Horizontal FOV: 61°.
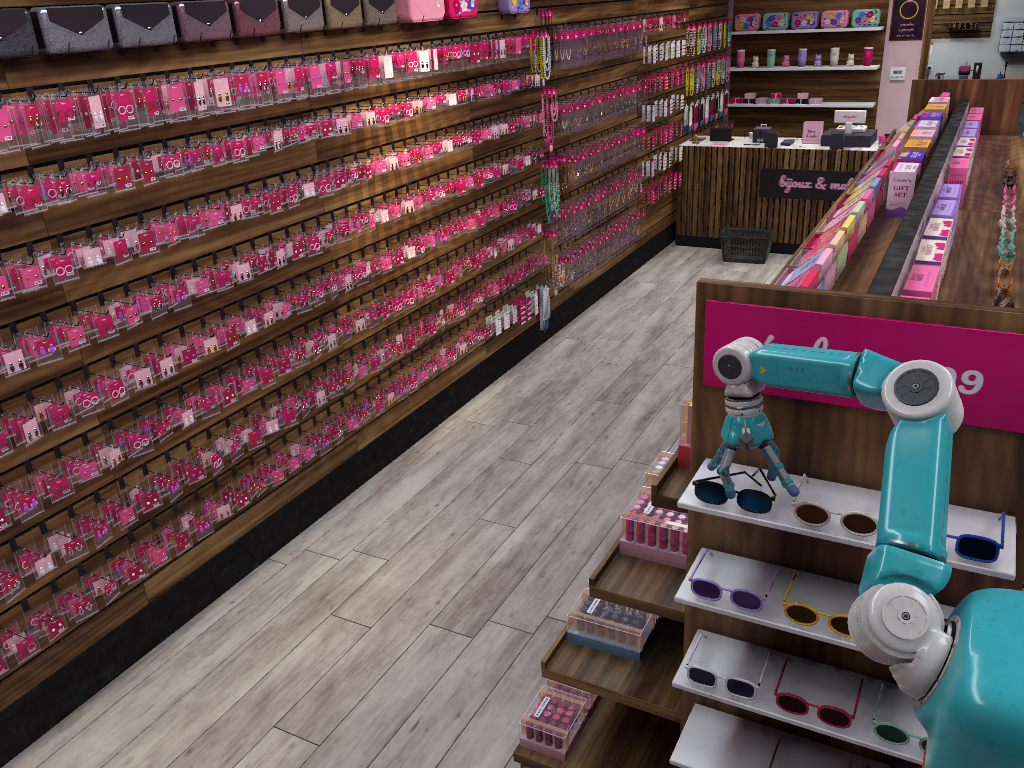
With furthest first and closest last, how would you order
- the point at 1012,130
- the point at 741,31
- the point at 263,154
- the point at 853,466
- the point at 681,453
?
the point at 741,31
the point at 1012,130
the point at 263,154
the point at 681,453
the point at 853,466

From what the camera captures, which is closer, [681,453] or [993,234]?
[681,453]

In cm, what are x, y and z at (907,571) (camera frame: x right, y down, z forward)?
(49.1, 23.3, 108.1)

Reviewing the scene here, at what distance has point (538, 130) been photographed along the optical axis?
17.423ft

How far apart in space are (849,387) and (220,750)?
235.0 centimetres

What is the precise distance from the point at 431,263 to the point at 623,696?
9.497 ft

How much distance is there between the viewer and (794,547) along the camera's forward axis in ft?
5.301

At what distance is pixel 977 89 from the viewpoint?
3.744 meters

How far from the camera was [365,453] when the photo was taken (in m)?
4.210

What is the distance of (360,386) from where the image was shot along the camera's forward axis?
4.119 metres

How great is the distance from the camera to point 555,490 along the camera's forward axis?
13.418 feet

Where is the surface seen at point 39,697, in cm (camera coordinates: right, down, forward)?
(-152.7, 101.3, 281.6)

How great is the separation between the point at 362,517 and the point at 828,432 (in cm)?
279.9

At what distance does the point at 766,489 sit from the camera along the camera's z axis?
151.7 centimetres

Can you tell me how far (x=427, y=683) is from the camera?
2.976 meters

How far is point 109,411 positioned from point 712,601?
7.147ft

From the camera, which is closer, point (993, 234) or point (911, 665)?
point (911, 665)

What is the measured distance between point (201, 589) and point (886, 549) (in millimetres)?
2894

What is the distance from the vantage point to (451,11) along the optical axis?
4.141 metres

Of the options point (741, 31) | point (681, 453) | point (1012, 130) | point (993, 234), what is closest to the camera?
point (681, 453)

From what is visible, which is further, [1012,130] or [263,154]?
[1012,130]

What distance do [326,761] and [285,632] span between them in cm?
67.3

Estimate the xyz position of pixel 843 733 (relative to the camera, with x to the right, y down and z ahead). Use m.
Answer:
(0.580, 0.611, 1.524)
